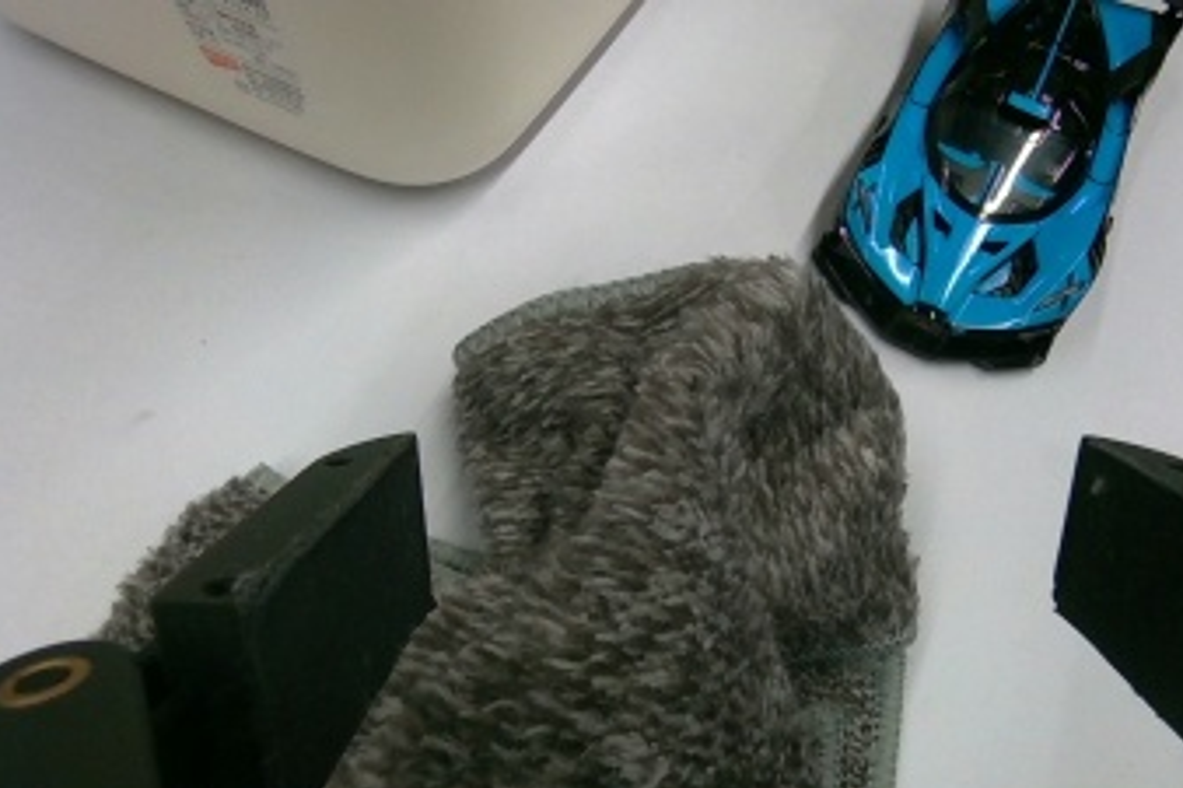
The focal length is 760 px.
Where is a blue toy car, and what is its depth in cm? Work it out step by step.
Pixel: (960, 250)
Edge pixels: (898, 99), (1108, 204)
Span in pixels = sqrt((1108 - 898)^2 + (204 - 99)^2) = 235 px
Physical span: about 6.3 cm
Distance from the camera = focal length * physical span / span in pixels = 760 * 6.3 / 235 = 20.4 cm
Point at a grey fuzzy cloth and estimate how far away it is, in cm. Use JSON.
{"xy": [642, 691], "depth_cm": 9.1}
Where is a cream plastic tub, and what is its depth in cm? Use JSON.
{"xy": [393, 85], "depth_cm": 16.4}
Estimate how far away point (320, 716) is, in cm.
6.9
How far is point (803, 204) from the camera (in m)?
0.220
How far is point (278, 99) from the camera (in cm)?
18.0
